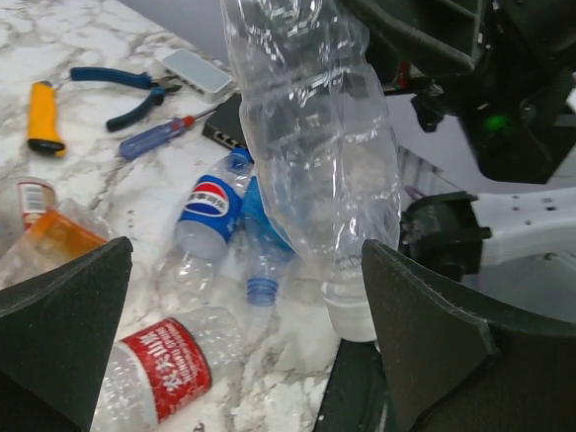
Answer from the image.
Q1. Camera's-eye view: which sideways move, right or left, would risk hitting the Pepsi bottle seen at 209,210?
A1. left

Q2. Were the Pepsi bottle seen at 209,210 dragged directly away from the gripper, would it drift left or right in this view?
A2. left

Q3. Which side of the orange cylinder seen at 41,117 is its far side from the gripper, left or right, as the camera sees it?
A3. left

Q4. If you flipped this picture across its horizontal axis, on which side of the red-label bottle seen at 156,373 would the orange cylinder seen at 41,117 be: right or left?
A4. left

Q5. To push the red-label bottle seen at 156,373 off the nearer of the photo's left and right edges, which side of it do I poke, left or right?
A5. right

